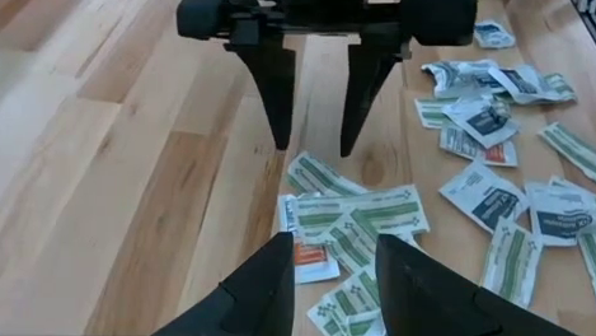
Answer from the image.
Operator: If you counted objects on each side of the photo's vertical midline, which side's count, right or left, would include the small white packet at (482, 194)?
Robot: right
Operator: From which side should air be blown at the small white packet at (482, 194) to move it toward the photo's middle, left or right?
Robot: right
